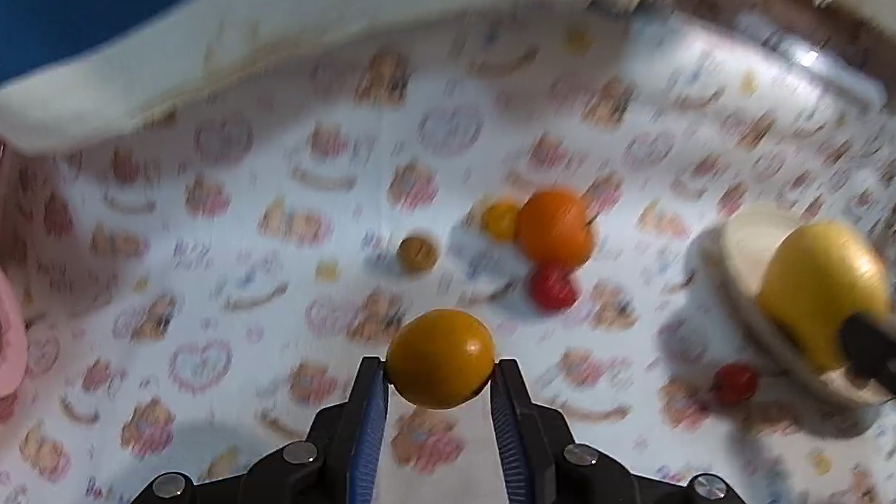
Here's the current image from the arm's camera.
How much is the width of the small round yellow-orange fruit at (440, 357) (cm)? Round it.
3 centimeters

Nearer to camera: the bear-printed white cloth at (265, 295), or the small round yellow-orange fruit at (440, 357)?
the small round yellow-orange fruit

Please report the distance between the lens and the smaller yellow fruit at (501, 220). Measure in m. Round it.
0.26 meters

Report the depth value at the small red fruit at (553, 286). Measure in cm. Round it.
22 centimeters

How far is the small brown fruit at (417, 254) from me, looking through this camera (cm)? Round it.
24 centimeters

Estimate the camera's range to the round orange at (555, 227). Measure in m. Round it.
0.23 meters

